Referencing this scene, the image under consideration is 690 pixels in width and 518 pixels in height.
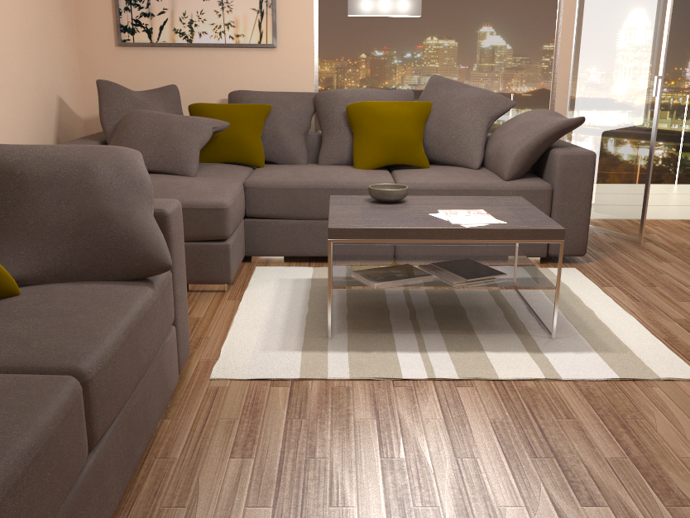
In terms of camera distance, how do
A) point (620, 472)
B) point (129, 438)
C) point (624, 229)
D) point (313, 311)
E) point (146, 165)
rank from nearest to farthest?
1. point (129, 438)
2. point (620, 472)
3. point (313, 311)
4. point (146, 165)
5. point (624, 229)

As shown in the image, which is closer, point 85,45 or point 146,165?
point 146,165

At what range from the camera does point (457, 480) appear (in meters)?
2.36

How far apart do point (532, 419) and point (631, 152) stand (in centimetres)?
342

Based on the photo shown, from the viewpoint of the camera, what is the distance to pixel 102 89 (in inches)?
203

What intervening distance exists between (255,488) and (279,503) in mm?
115

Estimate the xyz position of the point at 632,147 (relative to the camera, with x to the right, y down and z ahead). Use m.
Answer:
(2.16, -0.84, 5.52)

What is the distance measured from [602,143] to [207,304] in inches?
137

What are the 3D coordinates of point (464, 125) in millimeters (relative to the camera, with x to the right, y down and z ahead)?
(845, -943, 5203)

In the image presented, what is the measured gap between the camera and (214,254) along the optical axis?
166 inches

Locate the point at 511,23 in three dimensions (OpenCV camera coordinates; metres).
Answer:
(1.34, -1.89, 5.95)

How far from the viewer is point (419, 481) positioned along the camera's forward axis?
7.74ft

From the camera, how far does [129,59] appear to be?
19.6 ft

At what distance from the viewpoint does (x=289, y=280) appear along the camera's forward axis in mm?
4501

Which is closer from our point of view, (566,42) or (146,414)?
(146,414)

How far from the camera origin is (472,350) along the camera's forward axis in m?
3.42

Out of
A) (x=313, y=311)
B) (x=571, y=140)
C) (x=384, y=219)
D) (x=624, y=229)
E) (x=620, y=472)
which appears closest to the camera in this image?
(x=620, y=472)

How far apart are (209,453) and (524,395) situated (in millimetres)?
1288

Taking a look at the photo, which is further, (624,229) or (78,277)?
(624,229)

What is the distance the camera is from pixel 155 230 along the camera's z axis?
2.67 meters

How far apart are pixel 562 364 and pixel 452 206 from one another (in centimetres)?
108

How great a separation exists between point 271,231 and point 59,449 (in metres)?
3.25

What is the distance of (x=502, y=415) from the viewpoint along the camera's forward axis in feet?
9.19
